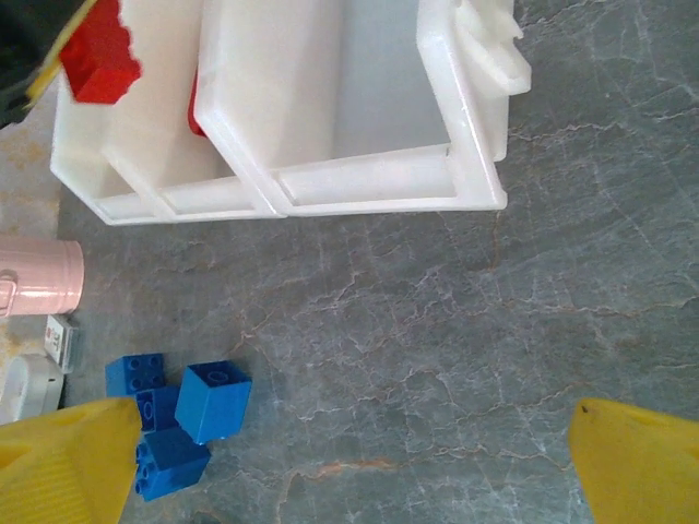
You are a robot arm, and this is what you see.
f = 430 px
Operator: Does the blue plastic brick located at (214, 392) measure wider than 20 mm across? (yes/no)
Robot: Yes.
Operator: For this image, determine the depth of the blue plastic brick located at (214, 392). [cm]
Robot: 26.3 cm.
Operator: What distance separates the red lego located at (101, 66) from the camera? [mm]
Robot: 172 mm.
